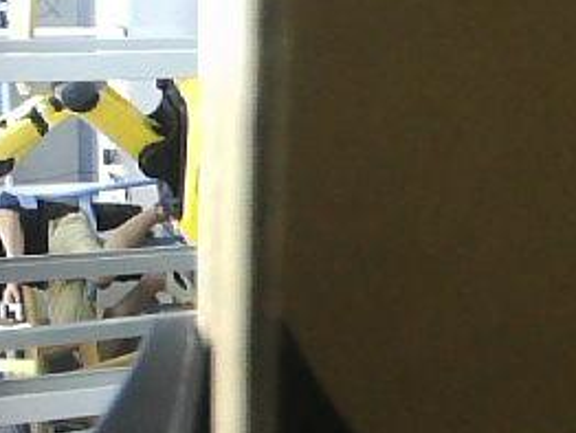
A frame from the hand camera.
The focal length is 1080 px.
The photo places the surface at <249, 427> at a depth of 3.7 inches.
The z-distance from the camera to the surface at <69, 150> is 186.5 inches.
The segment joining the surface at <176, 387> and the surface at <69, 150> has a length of 186.8 inches.
